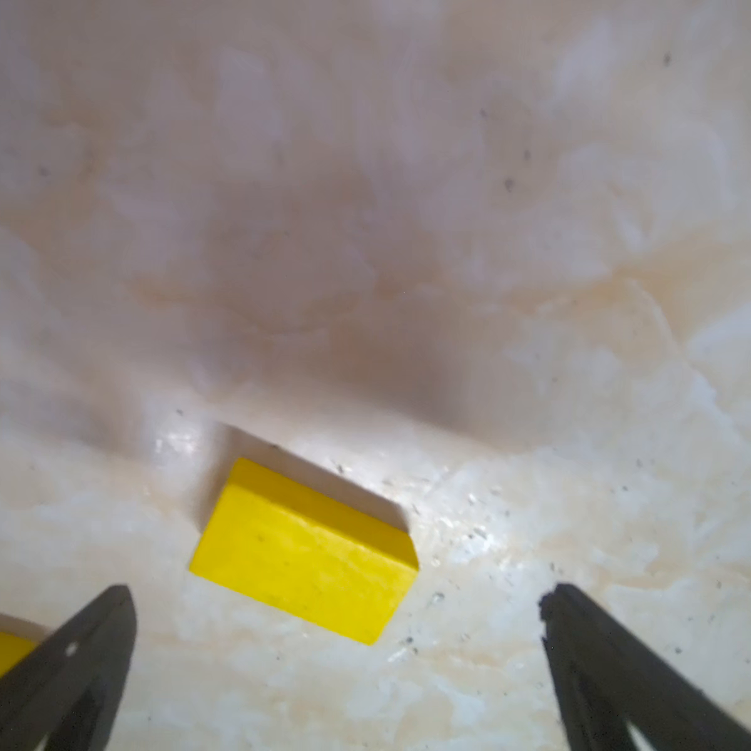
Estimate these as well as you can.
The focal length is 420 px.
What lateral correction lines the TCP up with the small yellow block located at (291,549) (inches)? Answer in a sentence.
To line the gripper up with the small yellow block located at (291,549), it needs to move 0.5 inches to the left.
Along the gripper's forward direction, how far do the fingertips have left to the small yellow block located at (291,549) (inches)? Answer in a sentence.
The approach depth from the fingertips to the small yellow block located at (291,549) is about 0.9 inches.
